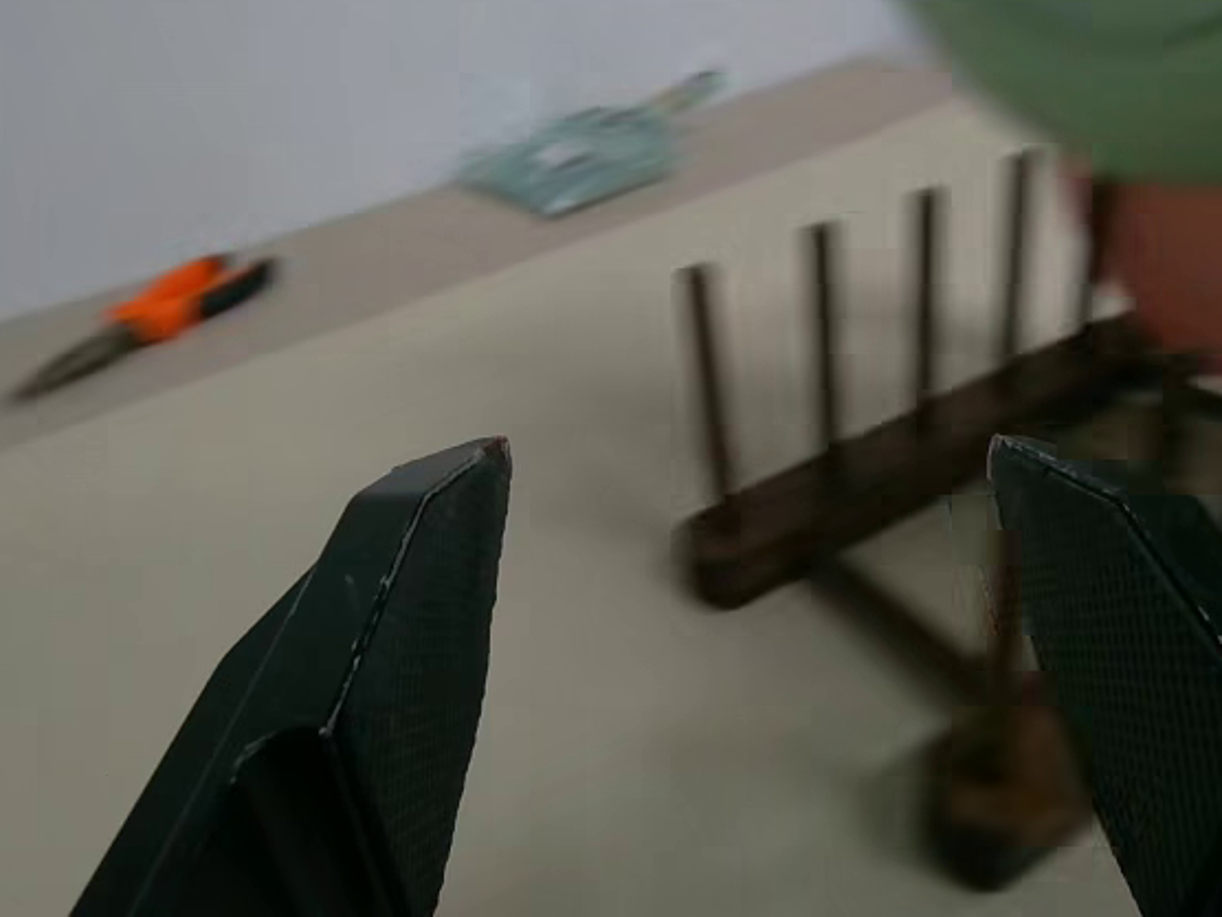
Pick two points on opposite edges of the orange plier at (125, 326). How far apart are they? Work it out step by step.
Physical size ≈ 12.6 cm
Edge pixels: (35, 372), (259, 260)
Apparent size = √((259 - 35)² + (372 - 260)²) = 250 px
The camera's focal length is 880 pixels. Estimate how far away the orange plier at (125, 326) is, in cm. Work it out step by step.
Distance = focal length · physical size / apparent size = 880 · 12.6 / 250 = 44.4 cm
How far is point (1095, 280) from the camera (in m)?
0.28
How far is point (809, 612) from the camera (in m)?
0.24
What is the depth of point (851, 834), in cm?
17.7
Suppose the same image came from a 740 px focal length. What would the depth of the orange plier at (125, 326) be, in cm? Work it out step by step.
Distance = focal length · physical size / apparent size = 740 · 12.6 / 250 = 37.3 cm
